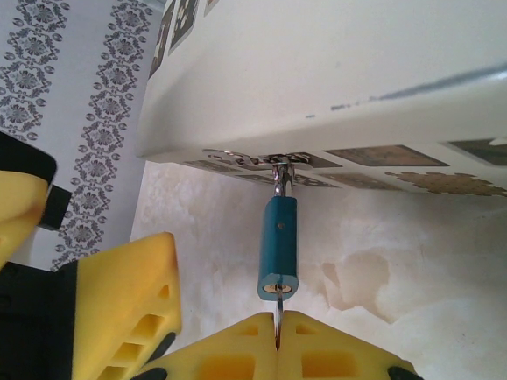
What lateral and vertical jog brings the TCP onto the line toward the thin key at [278, 321]?
Answer:
right: 0.001 m; up: 0.010 m
I'm trying to aim at the small blue padlock at [278, 250] — tell me the sideways and up/down shift.
Answer:
right: 0.001 m; up: 0.021 m
Tell me how much farther the gripper must advance to line up with the small blue padlock at [278, 250].
Answer:
approximately 0.008 m
